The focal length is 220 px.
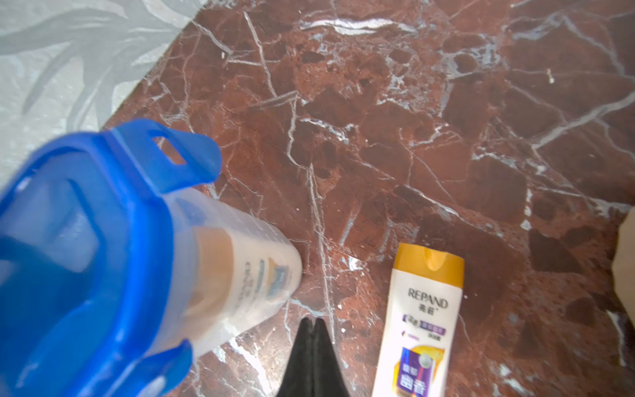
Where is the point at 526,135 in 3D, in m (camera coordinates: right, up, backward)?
(0.164, 0.045, -0.168)

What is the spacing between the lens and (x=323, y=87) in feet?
0.751

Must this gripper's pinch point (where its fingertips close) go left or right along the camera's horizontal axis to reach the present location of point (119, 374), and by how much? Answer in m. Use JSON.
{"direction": "left", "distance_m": 0.045}

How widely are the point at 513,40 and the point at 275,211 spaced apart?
24.6cm

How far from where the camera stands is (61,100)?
0.323 meters

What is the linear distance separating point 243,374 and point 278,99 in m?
0.243

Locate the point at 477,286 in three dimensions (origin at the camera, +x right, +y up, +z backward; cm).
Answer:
(11.7, -5.6, -15.5)

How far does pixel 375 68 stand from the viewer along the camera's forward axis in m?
0.217

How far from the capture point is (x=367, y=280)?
17.5cm

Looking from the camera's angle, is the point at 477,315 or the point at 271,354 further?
the point at 271,354

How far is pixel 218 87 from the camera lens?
10.68 inches

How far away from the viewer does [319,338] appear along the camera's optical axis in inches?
3.14

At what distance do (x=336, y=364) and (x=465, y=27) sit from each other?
10.62 inches

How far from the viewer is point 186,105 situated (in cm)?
28.0

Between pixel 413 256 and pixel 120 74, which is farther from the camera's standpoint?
pixel 120 74

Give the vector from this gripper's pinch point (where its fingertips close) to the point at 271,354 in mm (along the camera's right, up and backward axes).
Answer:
(-32, -67, -86)

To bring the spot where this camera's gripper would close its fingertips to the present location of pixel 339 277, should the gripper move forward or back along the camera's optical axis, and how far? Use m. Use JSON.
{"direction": "forward", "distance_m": 0.086}

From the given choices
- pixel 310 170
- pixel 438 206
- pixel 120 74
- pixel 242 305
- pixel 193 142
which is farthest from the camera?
pixel 120 74

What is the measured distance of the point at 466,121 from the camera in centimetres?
18.2

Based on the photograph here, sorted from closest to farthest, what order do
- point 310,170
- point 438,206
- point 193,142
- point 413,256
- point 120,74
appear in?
point 193,142
point 413,256
point 438,206
point 310,170
point 120,74

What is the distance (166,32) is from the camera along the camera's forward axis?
0.360 metres

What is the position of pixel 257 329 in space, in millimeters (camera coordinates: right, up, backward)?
(-44, -103, -189)

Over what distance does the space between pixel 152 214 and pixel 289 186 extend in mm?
156

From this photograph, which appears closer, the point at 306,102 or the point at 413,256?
the point at 413,256

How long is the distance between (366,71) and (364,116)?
0.046 metres

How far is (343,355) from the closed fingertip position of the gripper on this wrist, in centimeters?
9.6

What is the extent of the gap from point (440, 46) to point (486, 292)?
0.647ft
